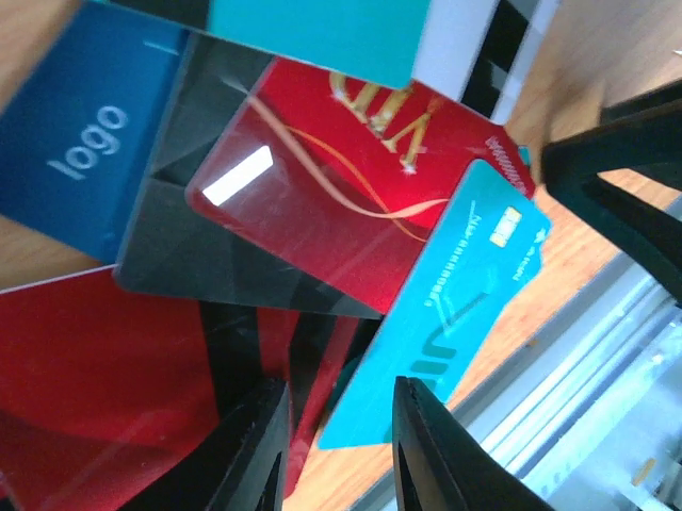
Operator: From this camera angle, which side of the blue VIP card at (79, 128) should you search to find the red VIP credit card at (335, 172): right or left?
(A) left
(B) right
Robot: B
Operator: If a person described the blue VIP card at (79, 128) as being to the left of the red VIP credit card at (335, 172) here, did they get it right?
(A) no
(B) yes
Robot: B
